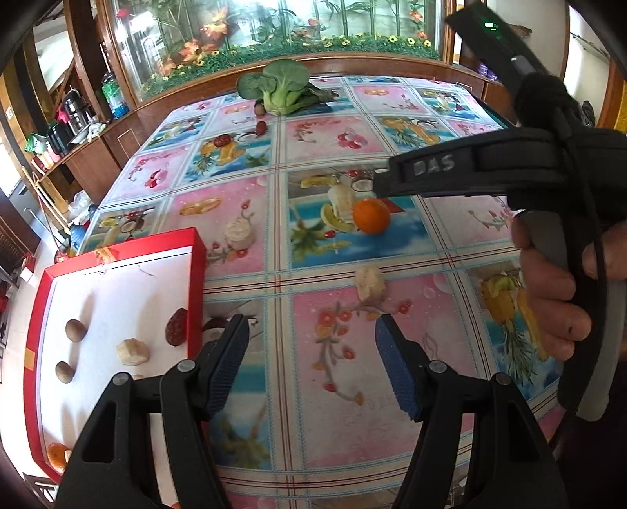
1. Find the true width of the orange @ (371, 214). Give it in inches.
1.2
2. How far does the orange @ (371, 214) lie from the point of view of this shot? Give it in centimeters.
18.4
